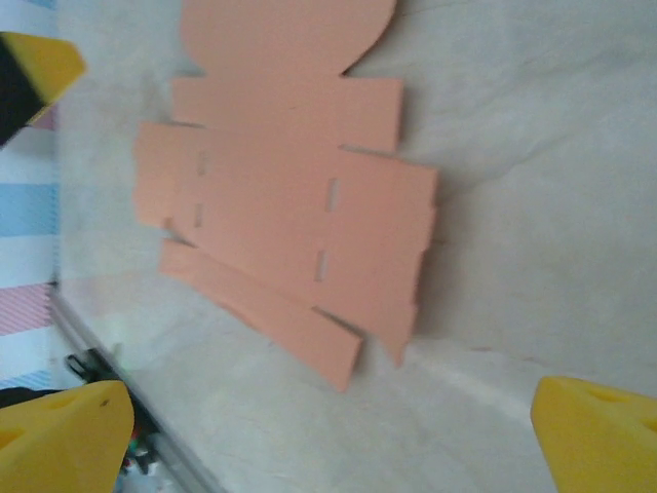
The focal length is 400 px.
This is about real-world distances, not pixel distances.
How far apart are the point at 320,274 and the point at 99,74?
0.398 metres

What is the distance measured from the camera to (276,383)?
29.8 cm

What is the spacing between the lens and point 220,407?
35.4 centimetres

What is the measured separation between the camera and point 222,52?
0.305 metres

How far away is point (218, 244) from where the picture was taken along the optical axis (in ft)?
1.087

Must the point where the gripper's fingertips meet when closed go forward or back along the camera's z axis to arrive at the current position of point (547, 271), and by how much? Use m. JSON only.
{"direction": "forward", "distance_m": 0.076}

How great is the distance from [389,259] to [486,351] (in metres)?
0.067

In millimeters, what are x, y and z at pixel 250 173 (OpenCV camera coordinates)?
(-53, -55, 294)

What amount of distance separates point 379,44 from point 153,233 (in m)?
0.298

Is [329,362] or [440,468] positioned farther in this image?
[329,362]

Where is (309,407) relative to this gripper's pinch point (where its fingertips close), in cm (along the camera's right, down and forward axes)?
(-1.1, 7.4, 18.3)

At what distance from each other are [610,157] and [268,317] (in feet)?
0.737

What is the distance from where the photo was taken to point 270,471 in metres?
0.313

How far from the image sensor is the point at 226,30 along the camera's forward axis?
29.8 cm

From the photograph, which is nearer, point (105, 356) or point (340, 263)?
point (340, 263)

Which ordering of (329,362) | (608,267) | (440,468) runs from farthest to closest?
(329,362) → (440,468) → (608,267)

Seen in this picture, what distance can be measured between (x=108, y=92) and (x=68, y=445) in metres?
0.478

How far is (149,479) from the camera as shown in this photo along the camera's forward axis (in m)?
0.475

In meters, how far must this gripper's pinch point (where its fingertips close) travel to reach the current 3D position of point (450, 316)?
0.124

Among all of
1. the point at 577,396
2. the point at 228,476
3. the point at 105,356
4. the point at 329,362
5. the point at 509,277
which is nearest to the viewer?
the point at 577,396

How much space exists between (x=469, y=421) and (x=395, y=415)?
0.145 ft

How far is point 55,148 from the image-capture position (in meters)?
0.604

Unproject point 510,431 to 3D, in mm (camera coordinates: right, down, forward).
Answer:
(87, 85, 185)

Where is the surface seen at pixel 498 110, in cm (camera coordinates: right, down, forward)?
(7.7, -6.0, 17.6)

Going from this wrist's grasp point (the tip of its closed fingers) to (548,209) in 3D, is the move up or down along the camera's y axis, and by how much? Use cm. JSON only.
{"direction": "up", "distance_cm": 5.1}

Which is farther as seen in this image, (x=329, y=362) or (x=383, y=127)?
(x=329, y=362)

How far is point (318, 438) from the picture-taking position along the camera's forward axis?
273mm
